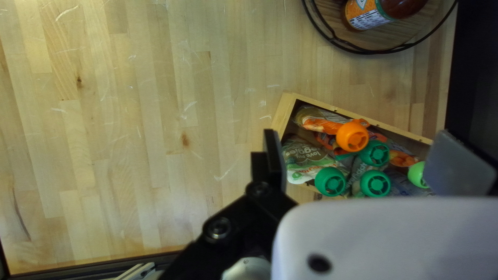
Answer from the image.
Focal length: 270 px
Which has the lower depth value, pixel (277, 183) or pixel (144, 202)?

pixel (277, 183)

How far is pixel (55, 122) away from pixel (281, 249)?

about 44 cm

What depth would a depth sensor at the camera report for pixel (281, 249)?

about 8 cm

